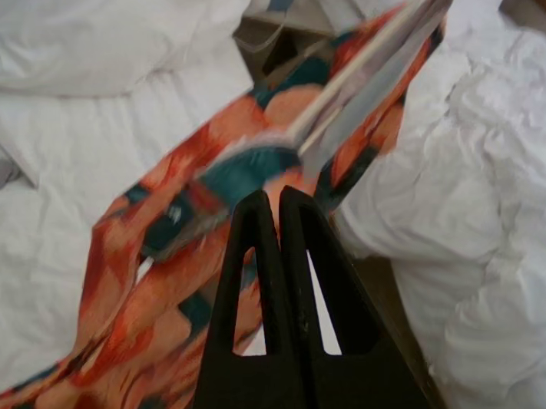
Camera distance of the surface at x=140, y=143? Maybe 956mm.
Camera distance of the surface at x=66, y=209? Maybe 794mm.
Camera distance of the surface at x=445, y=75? Maybe 1453mm.
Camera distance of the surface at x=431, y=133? Maybe 1350mm.
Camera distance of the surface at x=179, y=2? Maybe 1016mm.
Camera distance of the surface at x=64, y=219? Maybe 780mm.
